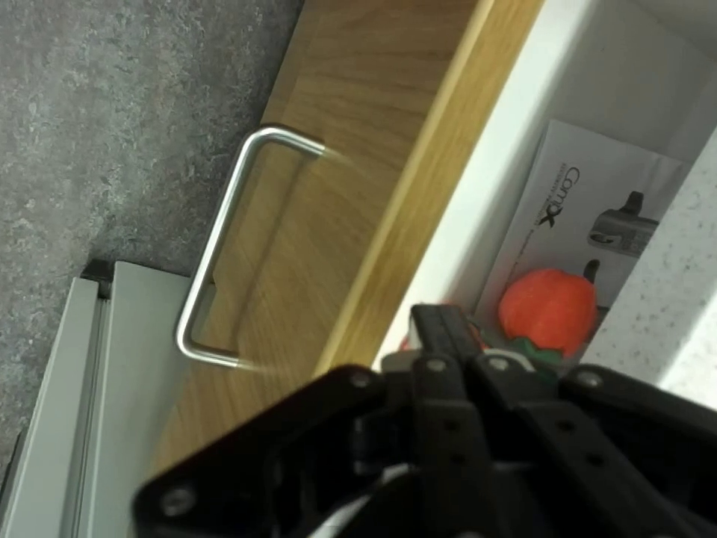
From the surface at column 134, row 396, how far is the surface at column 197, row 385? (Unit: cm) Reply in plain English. As the crow flies, the surface at column 134, row 396 to the surface at column 197, row 385 is 35.0 centimetres.
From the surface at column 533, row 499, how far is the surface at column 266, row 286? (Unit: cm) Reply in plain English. As the crow flies, the surface at column 533, row 499 to the surface at column 266, row 286 is 15.4 centimetres.
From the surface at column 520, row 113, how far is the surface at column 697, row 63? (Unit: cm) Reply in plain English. As the crow flies, the surface at column 520, row 113 to the surface at column 697, row 63 is 11.7 centimetres.
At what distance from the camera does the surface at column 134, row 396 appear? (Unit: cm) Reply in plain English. The depth of the surface at column 134, row 396 is 57.9 centimetres.
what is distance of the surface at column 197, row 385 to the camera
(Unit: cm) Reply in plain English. The surface at column 197, row 385 sits 27.8 centimetres from the camera.
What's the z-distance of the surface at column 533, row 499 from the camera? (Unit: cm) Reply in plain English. From the viewpoint of this photo, the surface at column 533, row 499 is 9.0 centimetres away.
